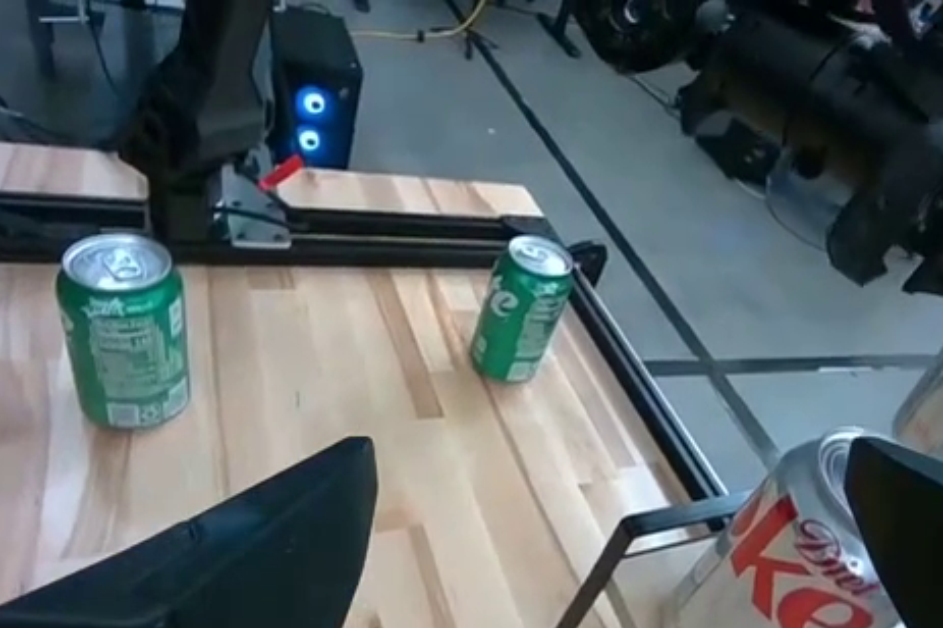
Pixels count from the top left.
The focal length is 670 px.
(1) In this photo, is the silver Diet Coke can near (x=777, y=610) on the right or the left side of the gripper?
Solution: Right.
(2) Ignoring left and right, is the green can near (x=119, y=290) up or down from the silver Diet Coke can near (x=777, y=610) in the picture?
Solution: Up.
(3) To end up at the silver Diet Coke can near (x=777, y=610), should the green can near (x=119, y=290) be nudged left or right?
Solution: Right.
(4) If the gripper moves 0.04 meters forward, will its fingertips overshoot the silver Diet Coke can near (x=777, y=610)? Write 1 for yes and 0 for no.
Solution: 0
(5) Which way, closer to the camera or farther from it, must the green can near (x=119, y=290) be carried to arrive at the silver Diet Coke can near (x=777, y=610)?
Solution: Closer.
